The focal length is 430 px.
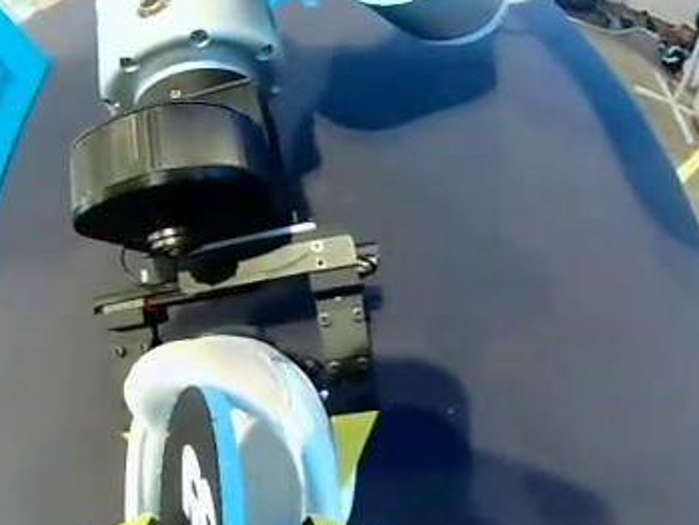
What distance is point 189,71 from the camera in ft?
0.55

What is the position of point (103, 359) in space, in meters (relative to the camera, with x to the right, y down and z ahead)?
(-0.161, 0.060, 0.239)

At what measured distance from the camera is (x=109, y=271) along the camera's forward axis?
270 millimetres

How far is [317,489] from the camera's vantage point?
122mm

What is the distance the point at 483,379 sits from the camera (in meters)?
0.22

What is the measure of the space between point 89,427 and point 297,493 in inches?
7.19

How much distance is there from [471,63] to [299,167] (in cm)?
18.8

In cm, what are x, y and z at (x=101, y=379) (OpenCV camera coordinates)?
(-16.0, 7.3, 23.3)

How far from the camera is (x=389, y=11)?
0.778 ft

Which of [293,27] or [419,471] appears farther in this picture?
[293,27]

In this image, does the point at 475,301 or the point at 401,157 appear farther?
the point at 401,157

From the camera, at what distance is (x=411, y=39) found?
0.35 metres

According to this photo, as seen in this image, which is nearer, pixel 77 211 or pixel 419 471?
pixel 77 211

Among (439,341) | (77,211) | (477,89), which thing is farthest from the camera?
(477,89)

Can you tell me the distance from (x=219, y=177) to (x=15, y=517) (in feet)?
0.94

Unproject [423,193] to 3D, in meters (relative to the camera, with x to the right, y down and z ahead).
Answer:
(0.050, -0.046, 0.274)

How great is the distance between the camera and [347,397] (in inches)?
6.66

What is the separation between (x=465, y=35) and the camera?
0.25 meters

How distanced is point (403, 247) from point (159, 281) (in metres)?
0.14

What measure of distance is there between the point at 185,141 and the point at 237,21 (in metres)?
0.10

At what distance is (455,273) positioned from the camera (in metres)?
0.25

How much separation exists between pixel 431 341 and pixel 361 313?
7.5 cm

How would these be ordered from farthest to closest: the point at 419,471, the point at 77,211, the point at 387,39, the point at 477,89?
the point at 387,39
the point at 477,89
the point at 419,471
the point at 77,211
